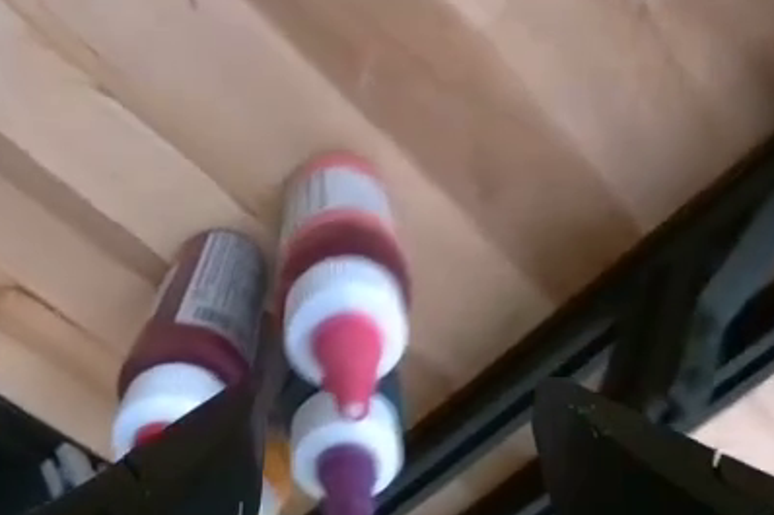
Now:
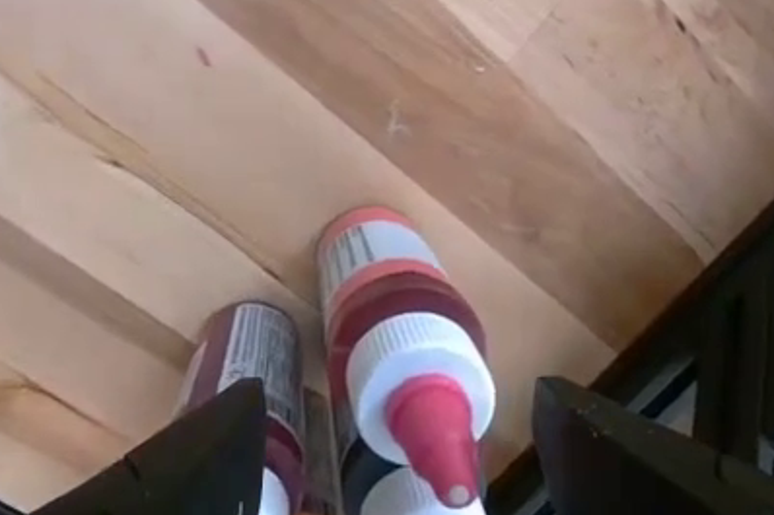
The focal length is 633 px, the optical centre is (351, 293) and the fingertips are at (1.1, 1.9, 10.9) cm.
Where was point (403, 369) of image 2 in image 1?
[332, 304]
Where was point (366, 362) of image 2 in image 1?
[302, 295]
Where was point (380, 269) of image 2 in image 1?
[327, 216]
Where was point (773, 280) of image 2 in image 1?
[695, 256]
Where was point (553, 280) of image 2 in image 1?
[501, 235]
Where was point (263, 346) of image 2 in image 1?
[227, 273]
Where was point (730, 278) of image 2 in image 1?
[659, 251]
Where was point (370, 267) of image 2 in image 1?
[320, 212]
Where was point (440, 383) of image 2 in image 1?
[362, 319]
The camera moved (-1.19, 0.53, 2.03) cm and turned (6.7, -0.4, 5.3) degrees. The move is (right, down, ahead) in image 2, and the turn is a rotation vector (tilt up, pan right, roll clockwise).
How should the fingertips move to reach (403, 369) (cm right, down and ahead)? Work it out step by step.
Same point in image 1: (332, 304)
Lens distortion: small
With the camera's turn undone = (332, 304) rotated by (-6.7, 0.4, -5.3) degrees = (341, 380)
Disparity in x = 341 - 403 = -62 px
Pixels from centre = 341 - 351 = -10 px
Depth = (focal length · move right - pixels from centre · move ahead) / disparity = (633 · (-1.19) - (-10) · 2.03) / (-62) = (-753.27 - (-20.3)) / (-62) = -732.97 / (-62) = 11.8 cm
Right of the camera = (x - centre x) · depth / focal length = (403 - 351) · 11.8 / 633 = 1.0 cm
Down from the camera = (y - centre y) · depth / focal length = (369 - 293) · 11.8 / 633 = 1.4 cm
Offset = (right, down, depth) - fingertips = (1.0, 1.4, 11.8) - (1.1, 1.9, 10.9) = (-0.1, -0.5, 0.9) cm
Between the fingers? maybe
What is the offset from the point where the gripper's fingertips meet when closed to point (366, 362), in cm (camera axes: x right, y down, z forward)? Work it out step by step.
Same point in image 1: (302, 295)
Lens distortion: small
With the camera's turn undone = (302, 295) rotated by (-6.7, 0.4, -5.3) degrees = (310, 374)
Disparity in x = 310 - 366 = -56 px
Pixels from centre = 310 - 351 = -41 px
Depth = (focal length · move right - pixels from centre · move ahead) / disparity = (633 · (-1.19) - (-41) · 2.03) / (-56) = (-753.27 - (-83.23)) / (-56) = -670.04 / (-56) = 12.0 cm
Right of the camera = (x - centre x) · depth / focal length = (366 - 351) · 12.0 / 633 = 0.3 cm
Down from the camera = (y - centre y) · depth / focal length = (362 - 293) · 12.0 / 633 = 1.3 cm
Offset = (right, down, depth) - fingertips = (0.3, 1.3, 12.0) - (1.1, 1.9, 10.9) = (-0.8, -0.6, 1.1) cm
Between the fingers? maybe
